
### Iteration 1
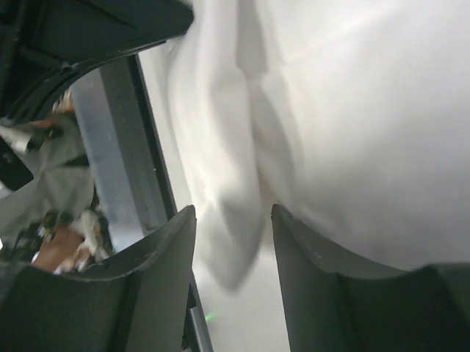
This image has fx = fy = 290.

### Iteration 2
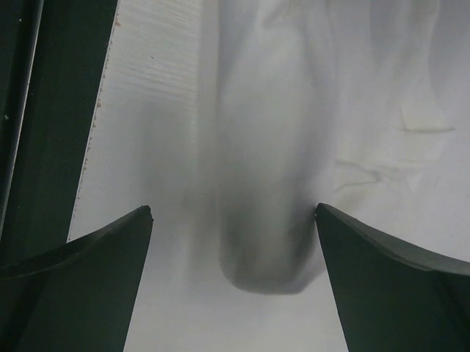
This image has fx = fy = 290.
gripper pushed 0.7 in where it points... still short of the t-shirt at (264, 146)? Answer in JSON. {"result": true}
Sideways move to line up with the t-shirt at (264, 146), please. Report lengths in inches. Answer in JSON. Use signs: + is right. {"right_in": 0.8}
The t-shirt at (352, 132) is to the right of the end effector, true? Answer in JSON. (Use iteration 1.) {"result": true}
